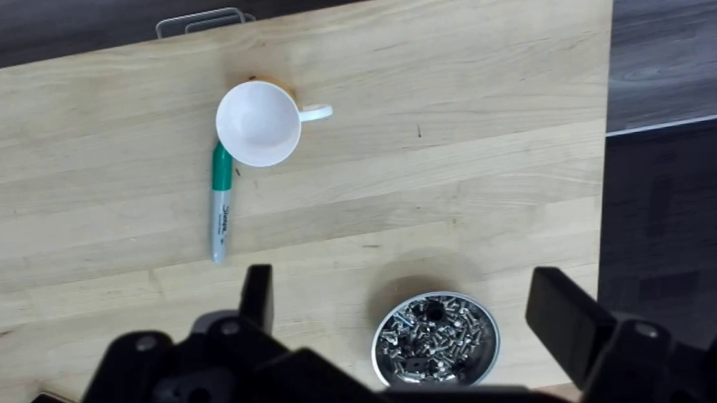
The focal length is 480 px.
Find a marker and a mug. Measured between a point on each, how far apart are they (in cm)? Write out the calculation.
Marker: at (220, 219), depth ≈ 50.6 cm
Mug: at (260, 117), depth ≈ 46.5 cm
Offset across the image ≈ 10.9 cm
Depth offset = 50.6 - 46.5 = 4.1 cm
Total distance = √(offset across the image² + depth offset²) = √(10.9² + 4.1²) = 11.6 cm
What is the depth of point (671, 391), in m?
0.095
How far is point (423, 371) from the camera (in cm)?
58.0
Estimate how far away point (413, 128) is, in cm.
49.5
